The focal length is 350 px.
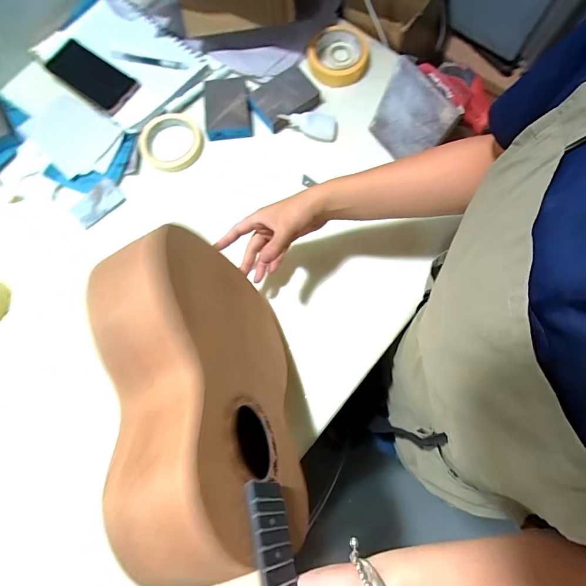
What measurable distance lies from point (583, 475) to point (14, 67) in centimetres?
93.9

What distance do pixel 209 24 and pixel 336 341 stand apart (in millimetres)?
539

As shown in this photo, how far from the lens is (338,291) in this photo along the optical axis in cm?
52.4

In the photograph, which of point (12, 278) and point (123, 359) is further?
point (12, 278)

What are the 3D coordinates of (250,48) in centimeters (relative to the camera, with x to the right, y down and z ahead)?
(-7.2, -41.1, 59.2)

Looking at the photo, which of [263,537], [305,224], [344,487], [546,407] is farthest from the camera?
[344,487]

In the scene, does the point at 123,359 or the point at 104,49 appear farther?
the point at 104,49

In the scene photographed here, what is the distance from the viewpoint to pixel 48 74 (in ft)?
1.969

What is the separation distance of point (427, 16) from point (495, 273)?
614 mm

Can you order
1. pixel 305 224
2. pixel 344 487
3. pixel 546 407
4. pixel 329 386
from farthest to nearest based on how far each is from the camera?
1. pixel 344 487
2. pixel 329 386
3. pixel 305 224
4. pixel 546 407

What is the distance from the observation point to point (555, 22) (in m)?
0.579

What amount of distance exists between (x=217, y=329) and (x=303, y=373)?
221 mm

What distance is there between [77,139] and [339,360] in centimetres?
55.4

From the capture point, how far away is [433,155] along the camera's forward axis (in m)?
0.380

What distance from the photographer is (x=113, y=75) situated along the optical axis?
0.605m

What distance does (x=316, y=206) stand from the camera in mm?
414

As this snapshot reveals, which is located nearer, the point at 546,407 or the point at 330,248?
the point at 546,407

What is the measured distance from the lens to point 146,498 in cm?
22.0

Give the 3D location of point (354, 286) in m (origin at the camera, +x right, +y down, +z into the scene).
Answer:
(0.092, -0.009, 0.524)

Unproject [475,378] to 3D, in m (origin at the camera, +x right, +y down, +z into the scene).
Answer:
(0.121, 0.057, 0.233)

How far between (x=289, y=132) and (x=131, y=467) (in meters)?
0.522

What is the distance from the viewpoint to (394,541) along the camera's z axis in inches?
41.42

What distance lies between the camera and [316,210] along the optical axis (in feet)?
1.366
